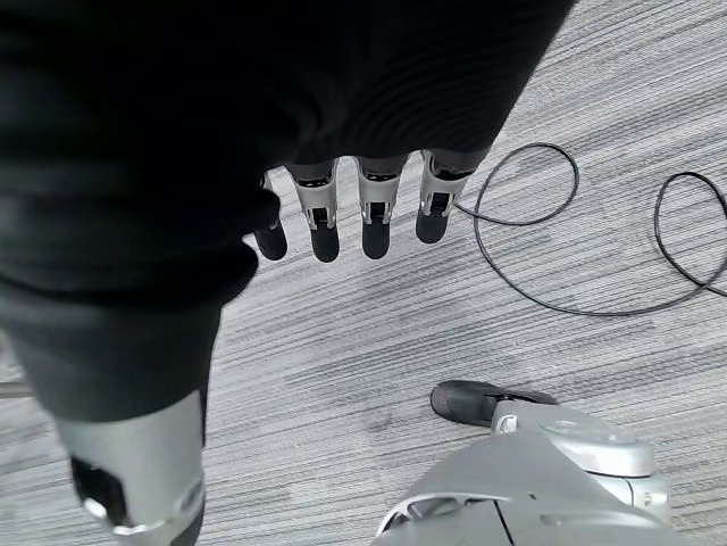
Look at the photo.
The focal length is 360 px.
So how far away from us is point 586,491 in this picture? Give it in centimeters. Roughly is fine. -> Around 18 centimeters.
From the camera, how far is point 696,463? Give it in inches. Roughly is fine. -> Around 18 inches.
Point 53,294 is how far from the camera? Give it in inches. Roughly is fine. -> Around 2 inches.
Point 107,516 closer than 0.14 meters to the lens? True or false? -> True.
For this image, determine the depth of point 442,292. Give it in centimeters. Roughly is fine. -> Around 61 centimeters.
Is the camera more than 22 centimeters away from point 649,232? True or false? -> True.
